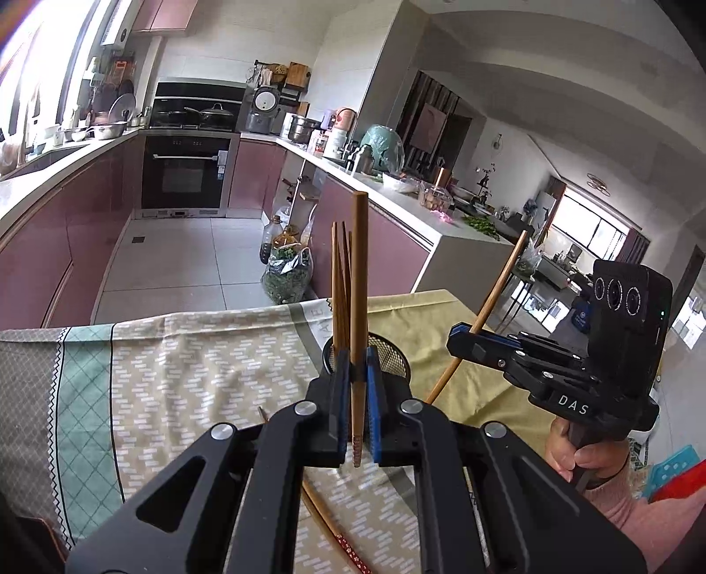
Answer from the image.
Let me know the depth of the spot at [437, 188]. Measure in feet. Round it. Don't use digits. Four feet
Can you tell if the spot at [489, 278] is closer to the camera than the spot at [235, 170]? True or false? True
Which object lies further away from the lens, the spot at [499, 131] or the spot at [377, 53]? The spot at [499, 131]
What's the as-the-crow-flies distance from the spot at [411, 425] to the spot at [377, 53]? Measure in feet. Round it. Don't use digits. Seven feet
